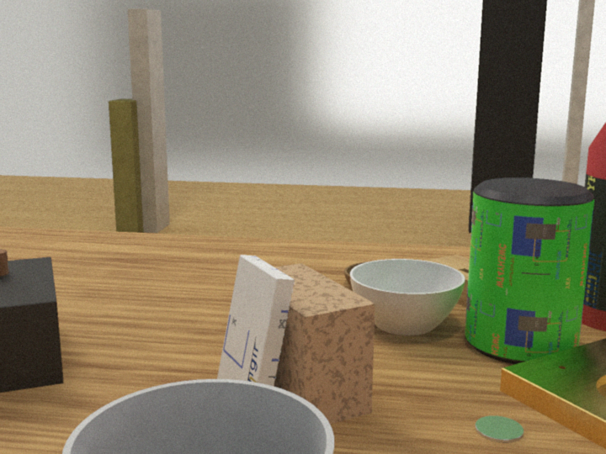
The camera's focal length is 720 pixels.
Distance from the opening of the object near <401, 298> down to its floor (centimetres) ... 3.2
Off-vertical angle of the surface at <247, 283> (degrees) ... 12
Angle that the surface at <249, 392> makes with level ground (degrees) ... 86
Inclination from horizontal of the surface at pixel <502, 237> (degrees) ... 90
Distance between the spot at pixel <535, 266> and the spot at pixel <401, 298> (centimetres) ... 9.0
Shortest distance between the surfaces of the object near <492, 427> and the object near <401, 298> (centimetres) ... 10.5
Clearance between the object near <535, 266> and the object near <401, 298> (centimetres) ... 0.5
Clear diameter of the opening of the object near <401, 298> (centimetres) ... 7.9
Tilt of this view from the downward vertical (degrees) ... 76
